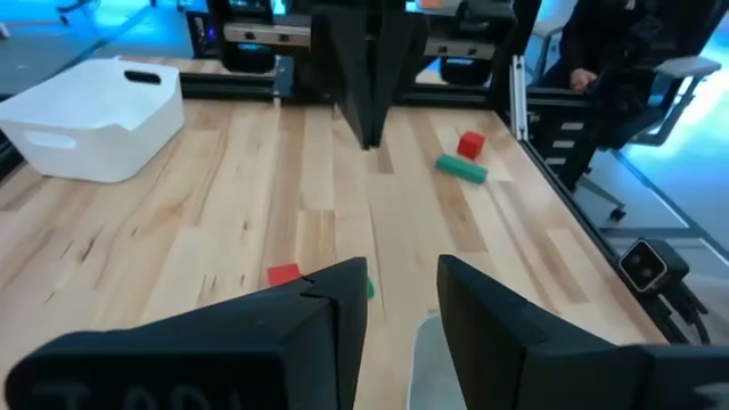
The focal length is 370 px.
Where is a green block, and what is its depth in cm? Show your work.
Position in the image: (449, 164)
Edges: (438, 160), (485, 177)
Size in the image = √((485 − 438)² + (177 − 160)²) = 50 px
Actual size ≈ 7.2 cm
Distance from the camera = focal length × actual size ÷ size in the image = 370 × 7.2 ÷ 50 = 53.3 cm
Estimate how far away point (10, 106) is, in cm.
43.2
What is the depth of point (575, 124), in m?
0.761
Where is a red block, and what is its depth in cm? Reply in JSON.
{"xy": [472, 141], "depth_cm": 57.6}
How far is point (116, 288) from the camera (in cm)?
35.0
